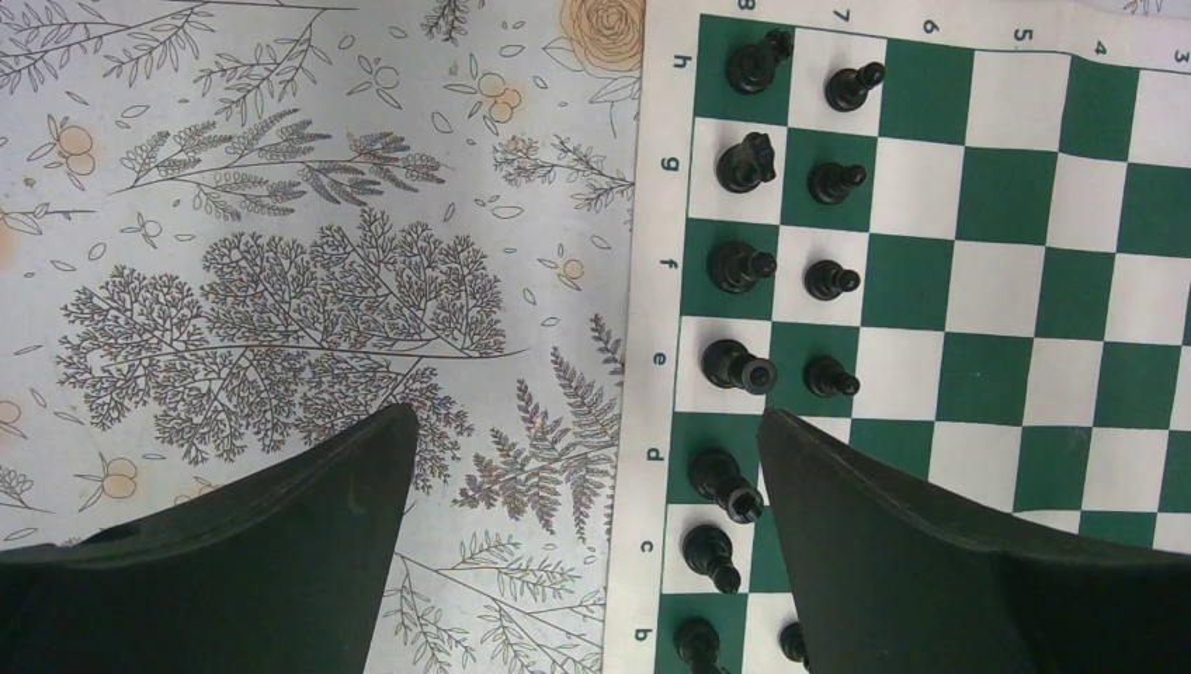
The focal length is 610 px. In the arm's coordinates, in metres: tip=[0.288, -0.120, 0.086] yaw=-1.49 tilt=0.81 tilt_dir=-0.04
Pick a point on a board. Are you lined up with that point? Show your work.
Board: at (1006, 333)
Where the gripper would land, going straight down: (566, 378)
Gap right in the picture ≈ 0.180 m
Gap up in the picture ≈ 0.016 m
Picture right, in the arm's axes = (cos(yaw), sin(yaw)) = (cos(-1.49), sin(-1.49)) = (0.081, -0.997)
Picture up, in the arm's axes = (-sin(yaw), cos(yaw)) = (0.997, 0.081)
Move = gap right × picture right + gap up × picture up = 0.180 × (0.081, -0.997) + 0.016 × (0.997, 0.081) = (0.031, -0.178) m
Goal = tip + move = (0.288, -0.120) + (0.031, -0.178) = (0.319, -0.298) m
Distance to move = √(0.031² + (-0.178)²) = 0.181 m
Lined up (within 0.02 m)? 0.181 ≥ 0.02, so no
